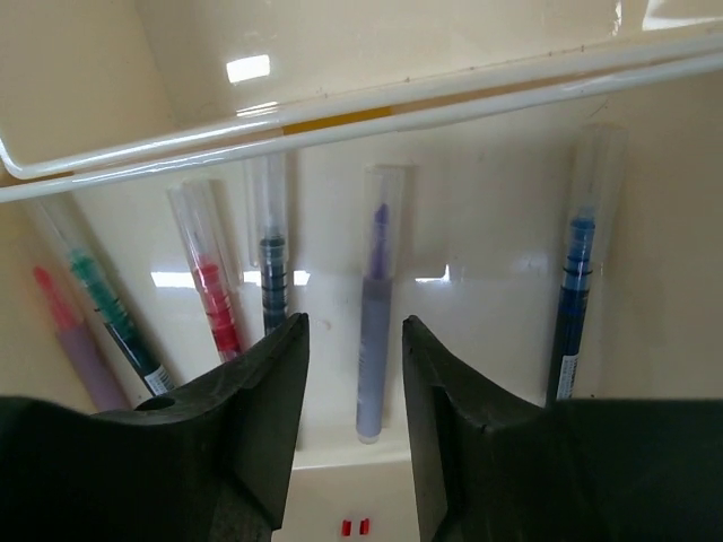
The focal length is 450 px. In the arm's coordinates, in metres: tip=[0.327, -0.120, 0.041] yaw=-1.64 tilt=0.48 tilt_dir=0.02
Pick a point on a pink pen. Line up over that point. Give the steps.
Pink pen: at (192, 198)
Spot straight below the gripper: (359, 294)
Offset right in the image ≈ -0.059 m
Offset up in the image ≈ 0.037 m
Image right, in the arm's axes = (cos(yaw), sin(yaw)) = (cos(-1.64), sin(-1.64)) = (-0.069, -0.998)
Image up, in the arm's axes = (-sin(yaw), cos(yaw)) = (0.998, -0.069)
Move = offset right × image right + offset up × image up = -0.059 × (-0.069, -0.998) + 0.037 × (0.998, -0.069) = (0.041, 0.056) m
Target = tip + move = (0.327, -0.120) + (0.041, 0.056) = (0.368, -0.064) m
Length of the move = √(0.041² + 0.056²) = 0.069 m
Lined up already (within 0.02 m)? 0.069 ≥ 0.02, so no
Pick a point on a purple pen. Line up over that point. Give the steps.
Purple pen: at (385, 180)
Spot straight below the gripper: (359, 294)
Offset right in the image ≈ 0.010 m
Offset up in the image ≈ 0.044 m
Image right, in the arm's axes = (cos(yaw), sin(yaw)) = (cos(-1.64), sin(-1.64)) = (-0.069, -0.998)
Image up, in the arm's axes = (-sin(yaw), cos(yaw)) = (0.998, -0.069)
Move = offset right × image right + offset up × image up = 0.010 × (-0.069, -0.998) + 0.044 × (0.998, -0.069) = (0.043, -0.013) m
Target = tip + move = (0.327, -0.120) + (0.043, -0.013) = (0.370, -0.133) m
Length of the move = √(0.043² + (-0.013)²) = 0.045 m
Lined up already (within 0.02 m)? 0.045 ≥ 0.02, so no
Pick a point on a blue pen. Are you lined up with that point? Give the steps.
Blue pen: at (601, 149)
Spot straight below the gripper: (359, 294)
Offset right in the image ≈ 0.079 m
Offset up in the image ≈ 0.056 m
Image right, in the arm's axes = (cos(yaw), sin(yaw)) = (cos(-1.64), sin(-1.64)) = (-0.069, -0.998)
Image up, in the arm's axes = (-sin(yaw), cos(yaw)) = (0.998, -0.069)
Move = offset right × image right + offset up × image up = 0.079 × (-0.069, -0.998) + 0.056 × (0.998, -0.069) = (0.050, -0.083) m
Target = tip + move = (0.327, -0.120) + (0.050, -0.083) = (0.377, -0.203) m
Length of the move = √(0.050² + (-0.083)²) = 0.097 m
Lined up (within 0.02 m)? 0.097 ≥ 0.02, so no
